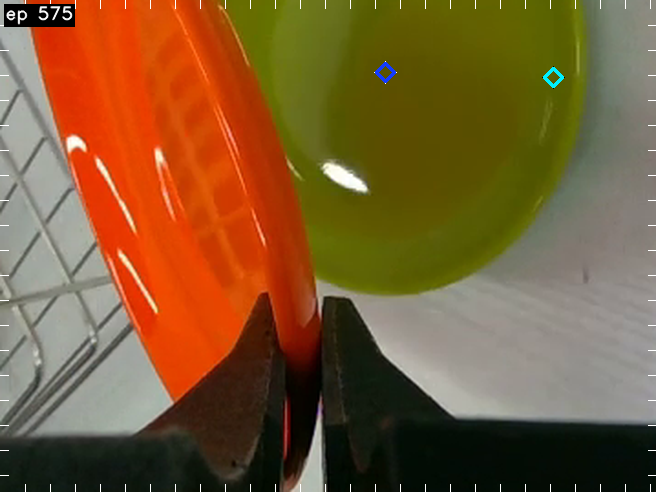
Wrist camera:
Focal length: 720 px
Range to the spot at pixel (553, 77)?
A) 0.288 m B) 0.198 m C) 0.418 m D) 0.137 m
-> B
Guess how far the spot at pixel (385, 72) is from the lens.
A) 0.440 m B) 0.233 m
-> B
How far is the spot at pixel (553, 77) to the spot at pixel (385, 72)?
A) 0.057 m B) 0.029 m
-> A
